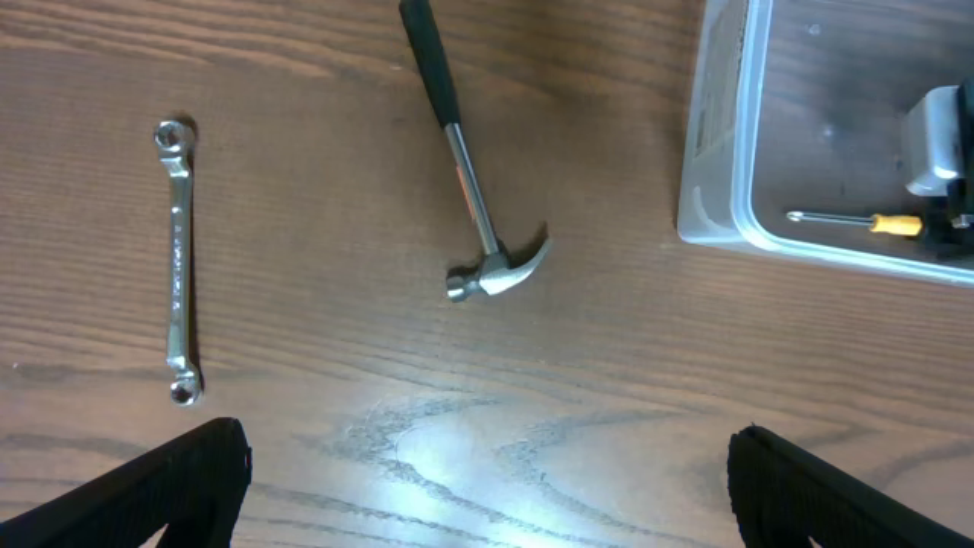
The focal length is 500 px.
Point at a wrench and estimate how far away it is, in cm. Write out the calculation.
Position in the image: (174, 134)
Edge pixels: (173, 120), (182, 405)
Apparent size = √((182 - 173)² + (405 - 120)²) = 285 px
True size ≈ 16.8 cm
Distance from the camera = focal length · true size / apparent size = 500 · 16.8 / 285 = 29.5 cm
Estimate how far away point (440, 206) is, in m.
0.297
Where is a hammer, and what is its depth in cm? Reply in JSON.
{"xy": [495, 276], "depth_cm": 28.4}
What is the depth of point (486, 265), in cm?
28.7
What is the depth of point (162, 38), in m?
0.297
